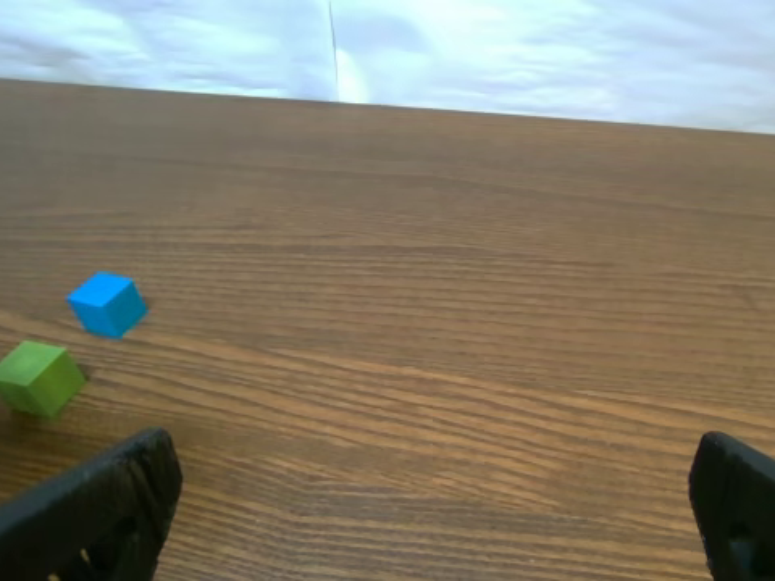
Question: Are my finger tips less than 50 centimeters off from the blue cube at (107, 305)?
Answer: Yes

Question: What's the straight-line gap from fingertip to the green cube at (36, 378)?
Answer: 25.3 centimeters

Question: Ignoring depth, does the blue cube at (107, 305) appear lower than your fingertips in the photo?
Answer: No

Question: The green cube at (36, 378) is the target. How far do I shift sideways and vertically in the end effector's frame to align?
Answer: 19.8 centimeters to the left, 8.5 centimeters down

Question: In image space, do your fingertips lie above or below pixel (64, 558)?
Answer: Above

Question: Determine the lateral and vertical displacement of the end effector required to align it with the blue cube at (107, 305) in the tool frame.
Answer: 19.0 centimeters to the left, 7.5 centimeters down

